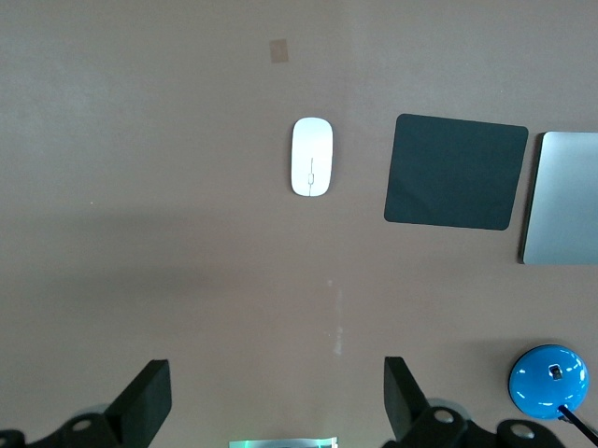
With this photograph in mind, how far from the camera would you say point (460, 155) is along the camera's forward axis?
1.801ft

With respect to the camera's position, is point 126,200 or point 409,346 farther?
point 409,346

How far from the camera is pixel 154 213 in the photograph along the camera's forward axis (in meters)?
0.536

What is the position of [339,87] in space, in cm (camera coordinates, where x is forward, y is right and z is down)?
(51.5, 5.4, -20.1)

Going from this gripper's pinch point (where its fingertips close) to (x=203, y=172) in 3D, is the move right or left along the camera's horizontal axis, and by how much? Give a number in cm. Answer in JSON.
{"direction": "left", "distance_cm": 13.4}

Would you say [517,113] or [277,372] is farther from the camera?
[277,372]

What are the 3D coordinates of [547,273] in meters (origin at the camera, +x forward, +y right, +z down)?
(0.603, 0.412, 0.077)

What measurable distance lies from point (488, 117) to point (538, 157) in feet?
0.348

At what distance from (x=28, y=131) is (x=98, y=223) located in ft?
0.506

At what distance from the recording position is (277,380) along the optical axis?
0.613 meters

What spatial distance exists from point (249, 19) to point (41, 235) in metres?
0.434

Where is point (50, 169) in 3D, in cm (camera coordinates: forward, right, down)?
(51.2, -35.8, -8.4)

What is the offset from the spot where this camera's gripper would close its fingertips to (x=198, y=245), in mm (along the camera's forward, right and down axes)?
(387, -147, -36)

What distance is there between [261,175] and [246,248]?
11.4 cm

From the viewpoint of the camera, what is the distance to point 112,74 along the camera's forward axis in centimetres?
49.0

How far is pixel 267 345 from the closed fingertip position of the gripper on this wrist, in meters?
0.455

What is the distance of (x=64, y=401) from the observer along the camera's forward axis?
1.952 ft

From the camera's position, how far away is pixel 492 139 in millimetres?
547

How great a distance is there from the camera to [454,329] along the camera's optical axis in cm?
61.5

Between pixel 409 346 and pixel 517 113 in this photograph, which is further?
pixel 409 346

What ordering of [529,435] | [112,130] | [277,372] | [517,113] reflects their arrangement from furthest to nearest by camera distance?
[277,372], [517,113], [112,130], [529,435]

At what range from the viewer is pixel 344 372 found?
2.030 feet

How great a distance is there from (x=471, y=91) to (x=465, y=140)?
7.0cm

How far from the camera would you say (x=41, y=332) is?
56.5cm

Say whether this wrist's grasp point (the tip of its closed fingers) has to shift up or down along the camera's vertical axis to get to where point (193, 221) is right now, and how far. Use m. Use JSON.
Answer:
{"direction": "up", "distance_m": 0.072}

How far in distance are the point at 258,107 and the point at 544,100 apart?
1.402 feet

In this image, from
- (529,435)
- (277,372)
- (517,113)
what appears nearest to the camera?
(529,435)
